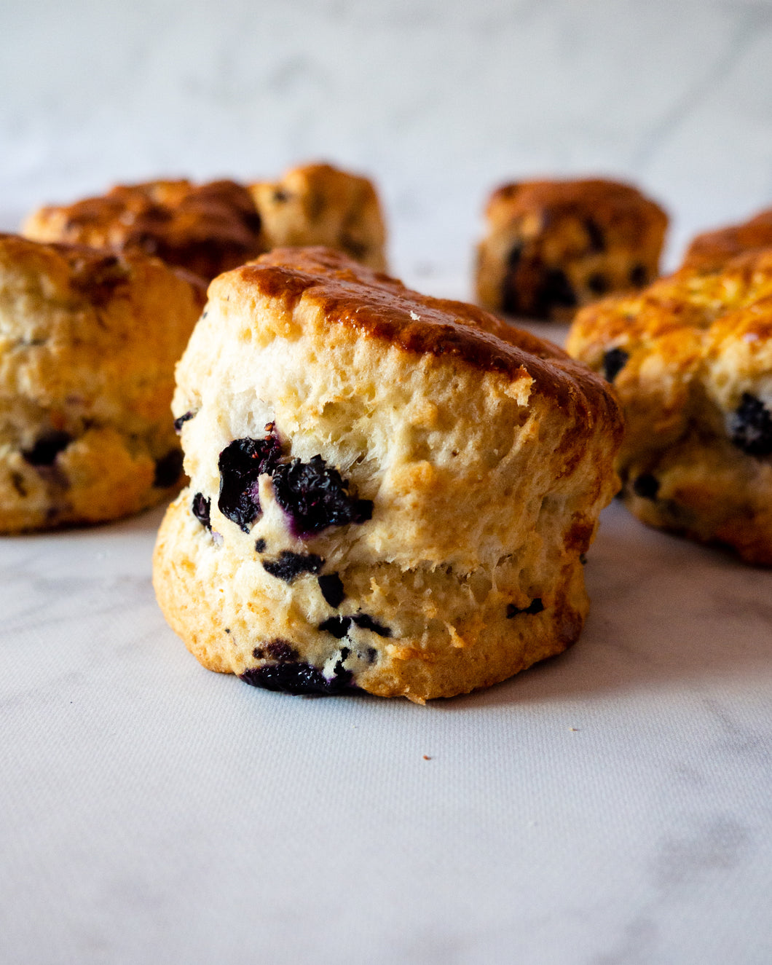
The baked blueberry at (317,496) appears at a camera distance of twenty-one centimetres.
Of the dark blueberry chunk at (299,679) and the surface at (108,583), the lower depth value goes to the dark blueberry chunk at (299,679).
The nearer to the camera, of the surface at (18,532) and the surface at (529,613), is the surface at (529,613).
The camera sees the surface at (682,561) at a depth of twenty-seven centimetres.
The distance from the dark blueberry chunk at (299,679) to the baked blueberry at (317,496) is three centimetres.
distance from the surface at (18,532) to the surface at (529,613) is roughly ten centimetres
